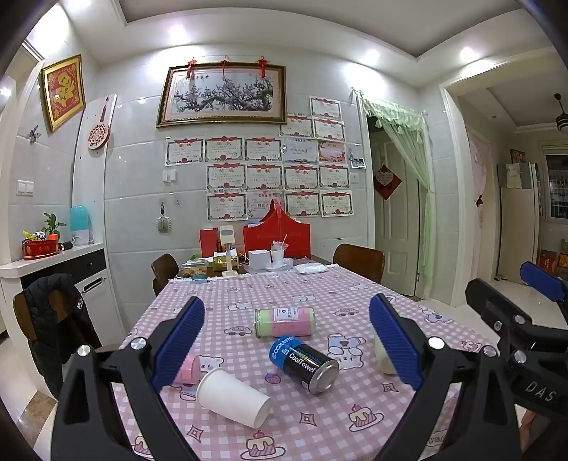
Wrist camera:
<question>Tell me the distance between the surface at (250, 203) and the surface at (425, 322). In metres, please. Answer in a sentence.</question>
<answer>Taking depth into account, the surface at (250, 203) and the surface at (425, 322) are 1.29m apart.</answer>
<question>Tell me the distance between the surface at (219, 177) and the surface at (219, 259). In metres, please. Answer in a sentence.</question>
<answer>Taking depth into account, the surface at (219, 177) and the surface at (219, 259) are 0.64m apart.</answer>
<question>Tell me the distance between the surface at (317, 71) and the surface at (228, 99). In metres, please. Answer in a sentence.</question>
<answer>Taking depth into account, the surface at (317, 71) and the surface at (228, 99) are 0.86m apart.</answer>
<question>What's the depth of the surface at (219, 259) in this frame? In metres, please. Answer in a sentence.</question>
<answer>The z-distance from the camera to the surface at (219, 259) is 1.09m.</answer>
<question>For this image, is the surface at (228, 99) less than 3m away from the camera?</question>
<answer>yes</answer>
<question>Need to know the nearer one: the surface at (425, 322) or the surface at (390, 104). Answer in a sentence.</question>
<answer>Of the surface at (425, 322) and the surface at (390, 104), nearest the camera position is the surface at (425, 322).</answer>
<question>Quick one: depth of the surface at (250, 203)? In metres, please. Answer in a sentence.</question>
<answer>The depth at the surface at (250, 203) is 1.50m.</answer>
